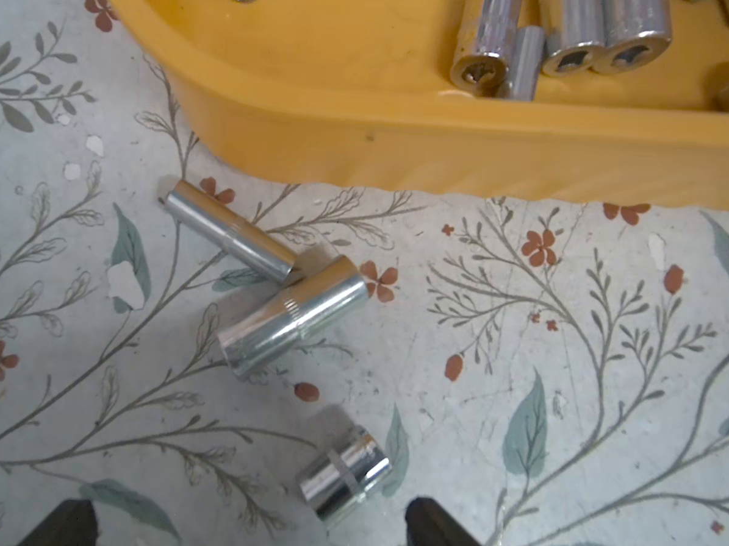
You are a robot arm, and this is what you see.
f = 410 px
[INFO] foreground pick, point <61, 199> vs point <686, 384>: point <61, 199>
[INFO] distance point <54, 161> to point <573, 198>: 17.2 cm
[INFO] distance from camera to point <51, 489>: 10.4 cm
[INFO] distance camera to point <573, 198>: 15.4 cm
[INFO] depth reading for point <252, 481>: 12.1 cm
[INFO] point <54, 161> z-depth: 12.0 cm
[INFO] point <119, 263> camera depth: 12.1 cm
